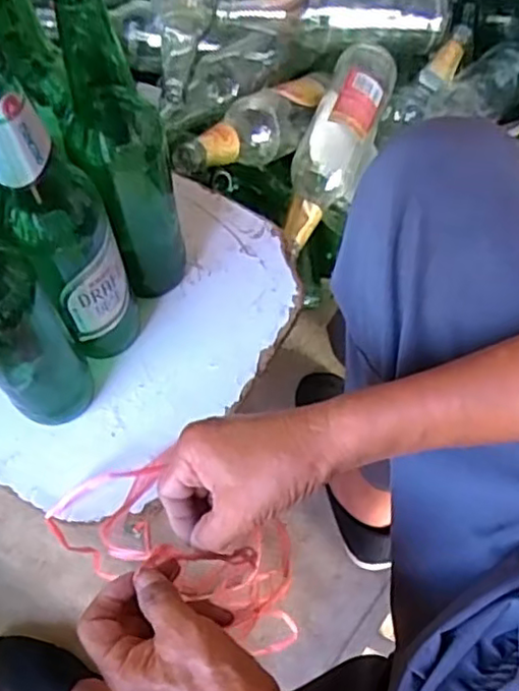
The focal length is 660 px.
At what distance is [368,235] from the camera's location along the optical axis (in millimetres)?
467

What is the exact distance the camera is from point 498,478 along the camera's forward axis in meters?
0.423

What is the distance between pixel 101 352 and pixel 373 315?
0.754ft

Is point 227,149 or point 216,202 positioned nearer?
point 216,202

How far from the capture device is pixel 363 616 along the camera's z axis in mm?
734

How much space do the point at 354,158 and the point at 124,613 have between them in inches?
23.40

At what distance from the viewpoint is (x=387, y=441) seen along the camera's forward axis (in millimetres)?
383

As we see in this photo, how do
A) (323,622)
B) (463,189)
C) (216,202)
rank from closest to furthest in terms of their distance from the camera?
(463,189) < (216,202) < (323,622)

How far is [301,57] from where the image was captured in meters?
0.859

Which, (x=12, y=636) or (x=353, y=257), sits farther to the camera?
(x=12, y=636)

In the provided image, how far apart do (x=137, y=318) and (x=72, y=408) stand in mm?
99

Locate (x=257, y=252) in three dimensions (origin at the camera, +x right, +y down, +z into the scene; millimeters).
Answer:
(-1, -74, 624)

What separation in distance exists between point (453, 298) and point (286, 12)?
0.513 metres

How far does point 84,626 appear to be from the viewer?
36.6 centimetres

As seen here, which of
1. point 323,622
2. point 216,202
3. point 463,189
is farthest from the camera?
point 323,622

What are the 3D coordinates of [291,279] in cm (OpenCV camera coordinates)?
(2.8, -5.0, 60.3)

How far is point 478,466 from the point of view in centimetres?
42.9

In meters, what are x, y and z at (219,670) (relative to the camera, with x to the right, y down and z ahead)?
(-0.022, 0.179, 0.335)

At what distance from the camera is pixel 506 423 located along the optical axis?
373mm

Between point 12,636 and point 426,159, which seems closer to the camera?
point 426,159

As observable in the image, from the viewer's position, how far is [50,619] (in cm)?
72.7

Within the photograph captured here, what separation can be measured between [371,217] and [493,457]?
17.4 cm

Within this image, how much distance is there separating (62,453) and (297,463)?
24.3 cm
